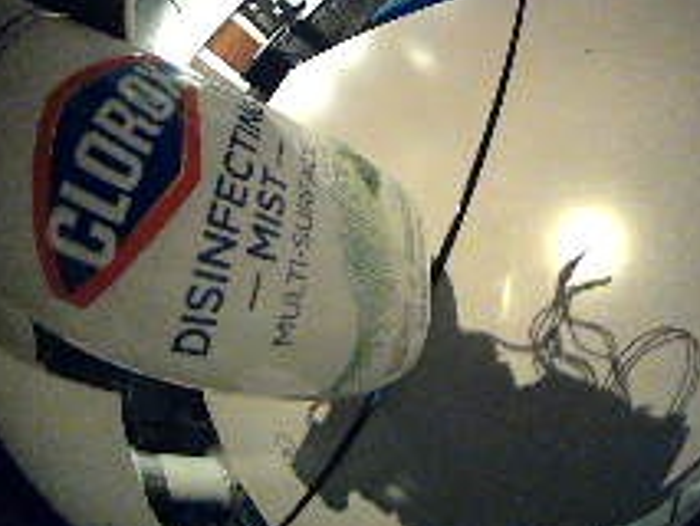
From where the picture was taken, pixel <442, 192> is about 0.196 m away.
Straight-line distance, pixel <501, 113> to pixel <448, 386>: 0.232 m.
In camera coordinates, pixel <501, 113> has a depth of 0.172 m.
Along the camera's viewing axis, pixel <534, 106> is 0.149 m out.
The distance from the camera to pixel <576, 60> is 0.117 m.
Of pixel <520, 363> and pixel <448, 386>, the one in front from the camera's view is pixel <520, 363>.
